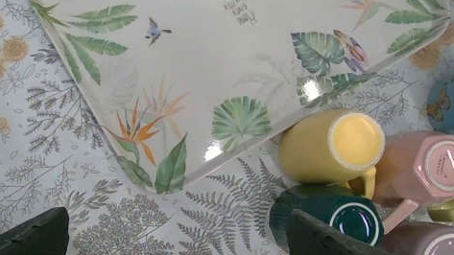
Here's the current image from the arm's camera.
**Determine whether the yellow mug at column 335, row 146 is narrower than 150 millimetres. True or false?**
True

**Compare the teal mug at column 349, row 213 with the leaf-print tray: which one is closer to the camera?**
The teal mug

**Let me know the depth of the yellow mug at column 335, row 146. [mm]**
About 346 millimetres

